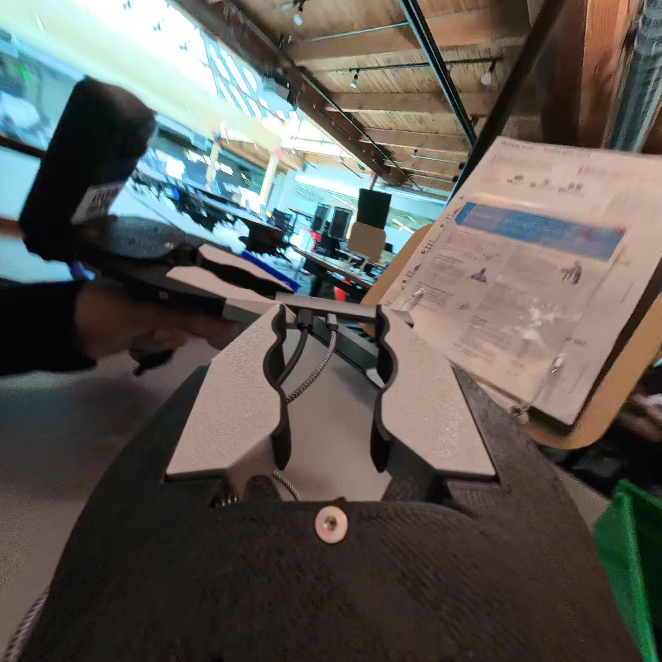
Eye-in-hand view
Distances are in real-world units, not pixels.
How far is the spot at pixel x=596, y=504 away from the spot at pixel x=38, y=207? Roughly 27.5 in.
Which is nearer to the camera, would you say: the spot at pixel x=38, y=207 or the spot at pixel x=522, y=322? It looks like the spot at pixel x=38, y=207 is nearer.
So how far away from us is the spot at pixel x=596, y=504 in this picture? 16.1 in, roughly.
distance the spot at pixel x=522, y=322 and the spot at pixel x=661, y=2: Straight line: 99.9 in.
